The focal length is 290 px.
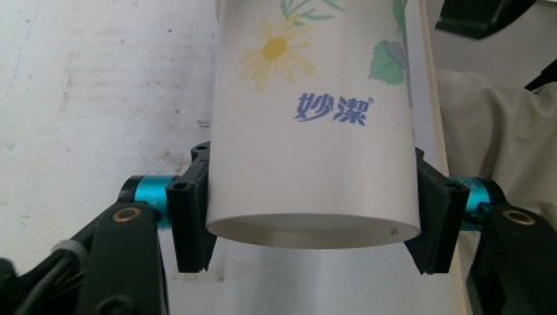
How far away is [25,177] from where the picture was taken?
178 mm

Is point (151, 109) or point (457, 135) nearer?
point (151, 109)

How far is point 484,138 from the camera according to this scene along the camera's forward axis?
1.165 ft

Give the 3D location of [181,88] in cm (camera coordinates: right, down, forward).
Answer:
(-6.9, -4.9, 20.2)

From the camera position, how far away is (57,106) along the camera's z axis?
0.193 meters

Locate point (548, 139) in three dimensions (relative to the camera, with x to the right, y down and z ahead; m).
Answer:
(0.335, -0.022, 0.352)

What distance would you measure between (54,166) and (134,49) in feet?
0.321

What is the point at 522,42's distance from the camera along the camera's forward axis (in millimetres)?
887

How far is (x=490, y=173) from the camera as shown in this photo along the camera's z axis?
0.354 meters

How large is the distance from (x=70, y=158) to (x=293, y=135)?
0.621ft

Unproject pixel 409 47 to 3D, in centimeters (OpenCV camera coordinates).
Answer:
(10.3, -8.6, 22.3)

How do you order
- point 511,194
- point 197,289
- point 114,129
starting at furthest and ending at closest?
point 511,194 → point 114,129 → point 197,289

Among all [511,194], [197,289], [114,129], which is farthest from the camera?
[511,194]

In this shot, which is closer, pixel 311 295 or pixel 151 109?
pixel 311 295

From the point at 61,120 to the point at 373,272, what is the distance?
0.226 m

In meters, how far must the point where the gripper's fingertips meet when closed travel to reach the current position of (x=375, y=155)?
0.059

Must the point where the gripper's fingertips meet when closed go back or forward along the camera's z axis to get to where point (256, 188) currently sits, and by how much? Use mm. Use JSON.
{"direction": "back", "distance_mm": 59}

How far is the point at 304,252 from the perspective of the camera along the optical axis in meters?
0.173

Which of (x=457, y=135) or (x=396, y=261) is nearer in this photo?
(x=396, y=261)

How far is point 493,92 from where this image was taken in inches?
14.23

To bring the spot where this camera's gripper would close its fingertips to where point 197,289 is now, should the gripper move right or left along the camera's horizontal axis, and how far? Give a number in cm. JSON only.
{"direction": "left", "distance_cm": 5.6}

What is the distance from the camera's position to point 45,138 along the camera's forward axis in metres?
0.186

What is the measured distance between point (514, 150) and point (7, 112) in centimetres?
49.8

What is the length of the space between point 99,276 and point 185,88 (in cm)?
17.1

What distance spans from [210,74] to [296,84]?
0.167 m

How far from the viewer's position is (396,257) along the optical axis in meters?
0.175

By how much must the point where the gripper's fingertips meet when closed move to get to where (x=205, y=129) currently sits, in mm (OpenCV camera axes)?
(-59, -27, 80)
